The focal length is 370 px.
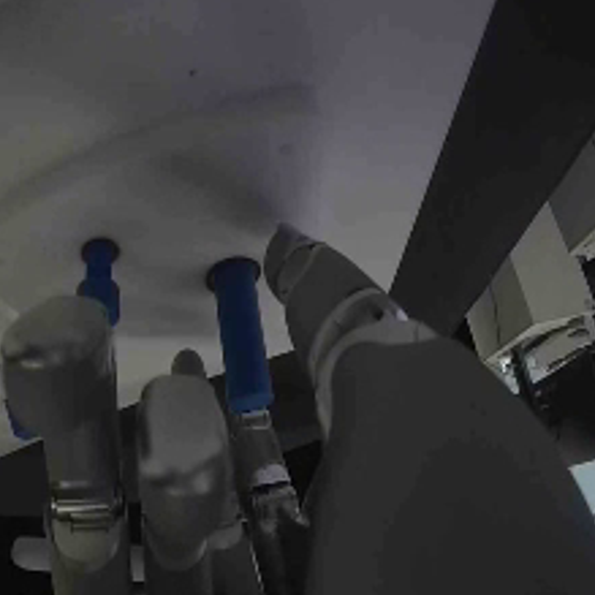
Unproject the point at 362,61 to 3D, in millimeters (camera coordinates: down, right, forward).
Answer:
(-53, 16, 95)

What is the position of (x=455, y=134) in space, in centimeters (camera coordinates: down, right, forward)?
(-5.0, 5.6, 12.5)

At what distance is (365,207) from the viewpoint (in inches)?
5.74

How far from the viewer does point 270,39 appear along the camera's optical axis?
8.4 cm

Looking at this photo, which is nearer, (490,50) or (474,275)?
(490,50)

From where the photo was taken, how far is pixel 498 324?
1291mm

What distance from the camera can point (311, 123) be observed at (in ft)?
0.332

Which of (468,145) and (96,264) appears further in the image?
(468,145)

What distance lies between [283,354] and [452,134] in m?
0.158

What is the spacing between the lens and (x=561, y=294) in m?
1.243

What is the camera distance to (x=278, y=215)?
0.128 metres

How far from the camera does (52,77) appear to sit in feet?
0.237

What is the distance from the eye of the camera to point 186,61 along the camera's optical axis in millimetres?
83

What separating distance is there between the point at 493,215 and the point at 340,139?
0.107 meters

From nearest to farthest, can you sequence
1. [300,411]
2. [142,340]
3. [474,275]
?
[142,340] → [474,275] → [300,411]

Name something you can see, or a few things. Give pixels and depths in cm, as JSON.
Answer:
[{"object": "blue peg", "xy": [237, 335], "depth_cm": 12.4}]

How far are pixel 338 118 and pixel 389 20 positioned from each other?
2.9 centimetres

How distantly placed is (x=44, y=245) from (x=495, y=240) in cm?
21.6
